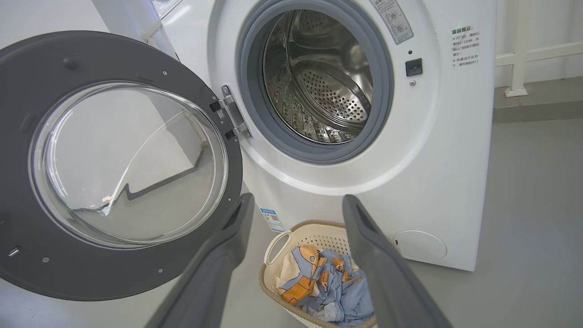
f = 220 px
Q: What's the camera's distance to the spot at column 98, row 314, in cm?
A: 68.9 centimetres
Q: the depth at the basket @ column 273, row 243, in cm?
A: 55.2 centimetres
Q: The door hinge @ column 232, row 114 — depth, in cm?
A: 53.7 centimetres
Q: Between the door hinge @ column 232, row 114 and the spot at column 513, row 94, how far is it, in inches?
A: 43.0 inches
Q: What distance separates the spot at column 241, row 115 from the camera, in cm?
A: 54.3 centimetres
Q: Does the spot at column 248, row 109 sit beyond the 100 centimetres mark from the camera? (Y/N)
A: N
